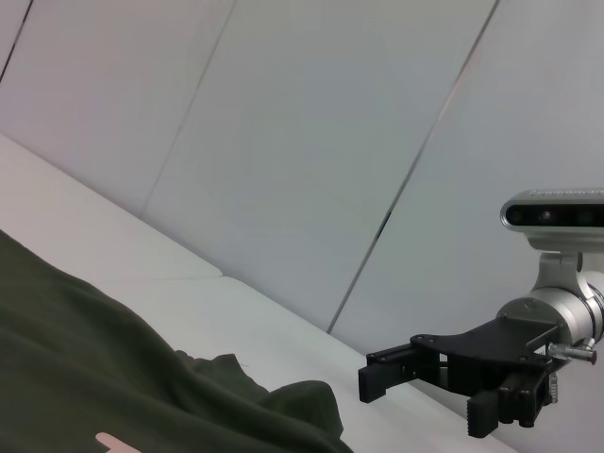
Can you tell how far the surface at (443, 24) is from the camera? 0.818 m
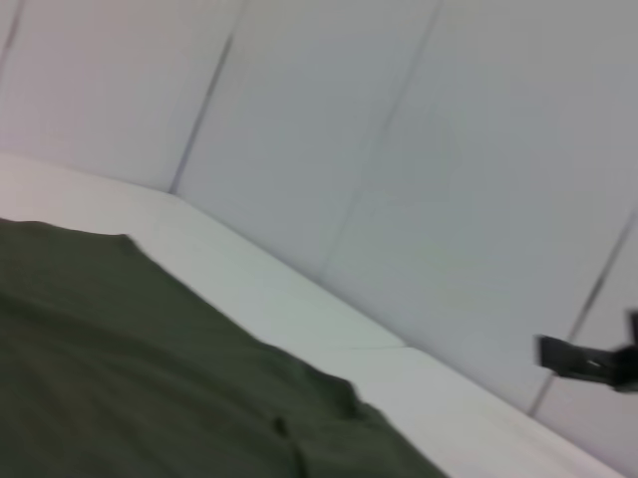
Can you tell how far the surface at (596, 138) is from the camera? 0.794 m
